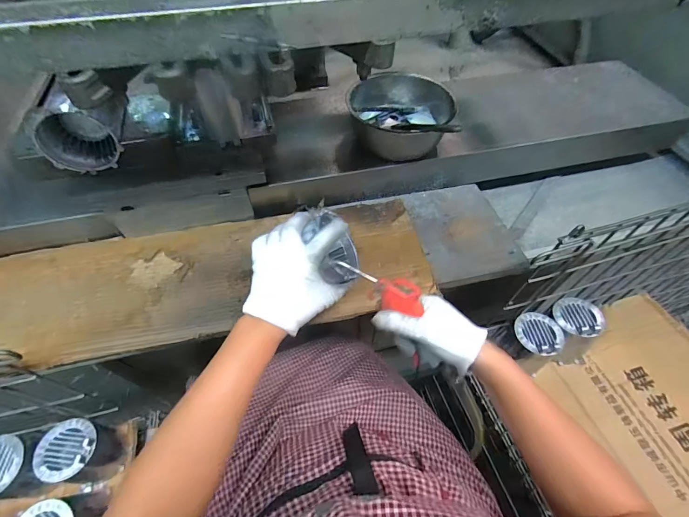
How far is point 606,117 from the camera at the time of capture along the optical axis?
2.386ft

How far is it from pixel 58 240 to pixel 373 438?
0.599m

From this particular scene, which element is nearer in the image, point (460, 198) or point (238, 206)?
point (238, 206)

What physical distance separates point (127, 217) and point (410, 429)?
0.543m

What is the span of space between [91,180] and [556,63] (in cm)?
122.9

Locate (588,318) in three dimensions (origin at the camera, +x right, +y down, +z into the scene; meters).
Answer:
(0.469, 0.115, 0.645)

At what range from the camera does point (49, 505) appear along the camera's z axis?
498 millimetres

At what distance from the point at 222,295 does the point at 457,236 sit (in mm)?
395

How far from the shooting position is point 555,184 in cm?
76.0

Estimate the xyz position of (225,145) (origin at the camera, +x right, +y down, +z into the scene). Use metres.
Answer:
(-0.190, -0.181, 0.537)

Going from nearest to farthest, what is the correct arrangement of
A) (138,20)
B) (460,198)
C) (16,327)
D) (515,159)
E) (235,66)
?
(138,20)
(235,66)
(16,327)
(460,198)
(515,159)

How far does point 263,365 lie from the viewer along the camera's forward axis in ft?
1.220

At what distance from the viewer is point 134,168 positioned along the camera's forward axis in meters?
0.503

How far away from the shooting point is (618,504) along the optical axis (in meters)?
0.309

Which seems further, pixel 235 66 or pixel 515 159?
pixel 515 159

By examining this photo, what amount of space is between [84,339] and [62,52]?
1.177 ft

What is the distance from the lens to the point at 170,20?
0.295 meters

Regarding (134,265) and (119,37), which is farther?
(134,265)

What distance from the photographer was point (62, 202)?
519 mm

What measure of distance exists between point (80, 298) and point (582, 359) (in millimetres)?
912

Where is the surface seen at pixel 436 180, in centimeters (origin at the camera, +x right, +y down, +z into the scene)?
(18.3, -15.5, 66.5)

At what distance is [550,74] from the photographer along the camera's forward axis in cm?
82.7

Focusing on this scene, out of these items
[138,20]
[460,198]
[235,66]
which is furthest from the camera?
[460,198]
